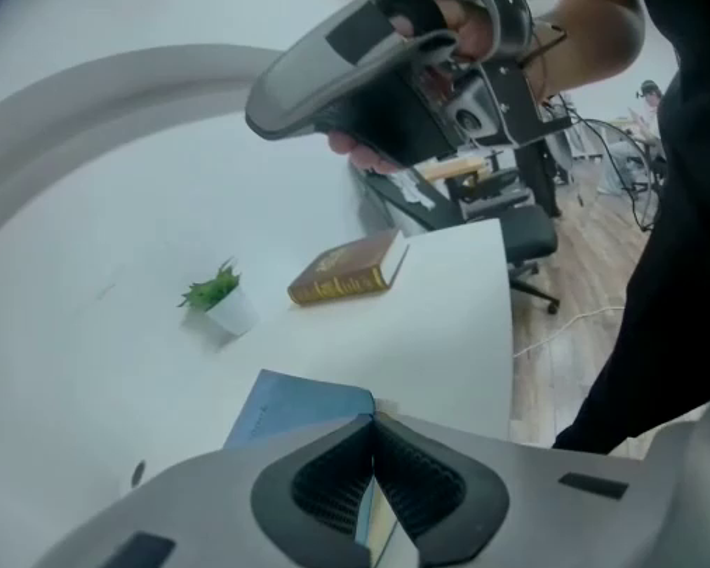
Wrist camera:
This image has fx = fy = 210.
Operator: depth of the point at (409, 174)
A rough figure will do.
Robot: Approximately 108cm.
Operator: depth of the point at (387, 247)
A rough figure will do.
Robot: Approximately 36cm.
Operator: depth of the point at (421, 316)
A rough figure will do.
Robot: Approximately 25cm.
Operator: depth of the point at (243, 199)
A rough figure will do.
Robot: Approximately 59cm.
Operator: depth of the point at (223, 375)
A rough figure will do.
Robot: Approximately 36cm.
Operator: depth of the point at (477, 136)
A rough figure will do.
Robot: Approximately 11cm.
